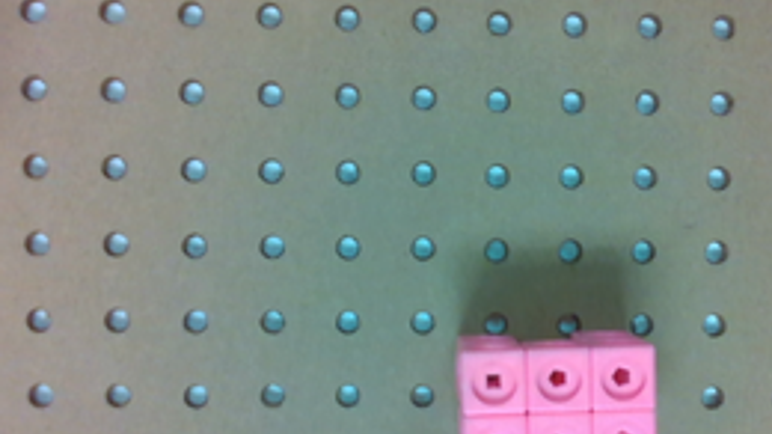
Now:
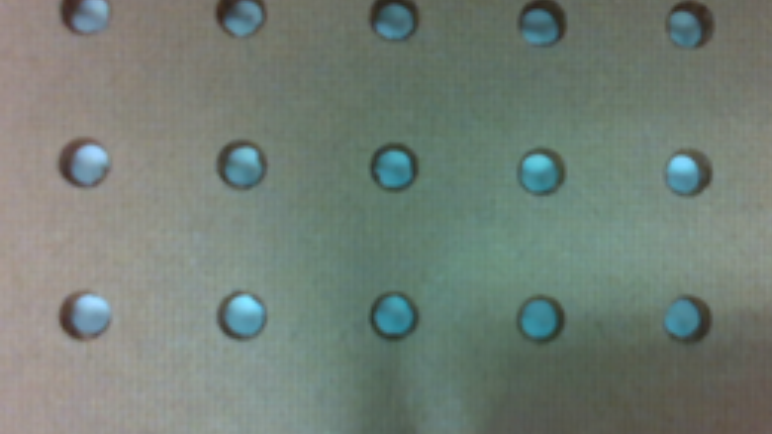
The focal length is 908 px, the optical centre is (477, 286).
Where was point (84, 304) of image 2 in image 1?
[269, 241]
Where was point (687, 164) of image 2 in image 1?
[572, 171]
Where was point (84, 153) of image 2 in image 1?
[269, 164]
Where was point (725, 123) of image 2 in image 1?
[591, 152]
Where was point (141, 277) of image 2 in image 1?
[298, 228]
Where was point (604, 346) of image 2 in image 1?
[528, 264]
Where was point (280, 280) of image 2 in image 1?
[367, 230]
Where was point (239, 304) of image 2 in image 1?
[345, 242]
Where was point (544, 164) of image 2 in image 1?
[499, 171]
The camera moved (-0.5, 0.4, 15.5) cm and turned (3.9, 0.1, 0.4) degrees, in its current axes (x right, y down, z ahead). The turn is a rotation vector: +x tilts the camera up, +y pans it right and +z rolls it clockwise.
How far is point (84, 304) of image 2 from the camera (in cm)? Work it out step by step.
Same point in image 1: (269, 241)
Lens distortion: small
Without the rotation = (269, 241) rotated by (-3.9, -0.1, -0.4) degrees = (267, 304)
Disparity in x = 267 − 84 = 183 px
Pixels from centre = 267 − 477 = -210 px
Depth = (focal length × move right − pixels from centre × move ahead) / disparity = (908 × (-0.5) − (-210) × 15.5) / 183 = (-454 − (-3255)) / 183 = 2801 / 183 = 15.3 cm
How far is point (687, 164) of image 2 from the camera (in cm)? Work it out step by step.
Same point in image 1: (572, 171)
Lens distortion: small
Without the rotation = (572, 171) rotated by (-3.9, -0.1, -0.4) degrees = (569, 233)
Disparity in x = 569 − 687 = -118 px
Pixels from centre = 569 − 477 = 92 px
Depth = (focal length × move right − pixels from centre × move ahead) / disparity = (908 × (-0.5) − 92 × 15.5) / (-118) = (-454 − 1426) / (-118) = -1880 / (-118) = 15.9 cm
